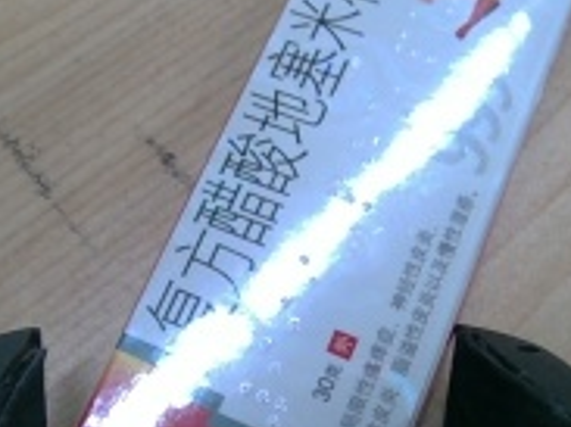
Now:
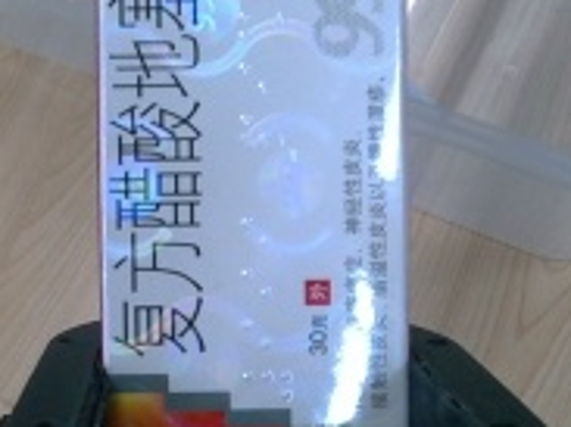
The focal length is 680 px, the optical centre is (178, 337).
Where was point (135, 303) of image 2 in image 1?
moved
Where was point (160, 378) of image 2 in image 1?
moved
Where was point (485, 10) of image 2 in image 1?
out of view
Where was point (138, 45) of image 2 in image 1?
moved
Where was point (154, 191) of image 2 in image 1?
moved
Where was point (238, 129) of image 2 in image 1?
moved
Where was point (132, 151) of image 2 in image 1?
moved
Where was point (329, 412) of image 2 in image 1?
moved
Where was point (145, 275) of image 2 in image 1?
moved
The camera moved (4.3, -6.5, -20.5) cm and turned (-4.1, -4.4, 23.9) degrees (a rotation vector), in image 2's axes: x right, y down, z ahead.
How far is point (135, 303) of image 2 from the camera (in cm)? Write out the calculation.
In image 1: it moved, so can't triangulate
Depth ~ 9.1 cm
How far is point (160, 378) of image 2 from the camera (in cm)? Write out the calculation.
In image 1: it moved, so can't triangulate
Depth ~ 9.1 cm
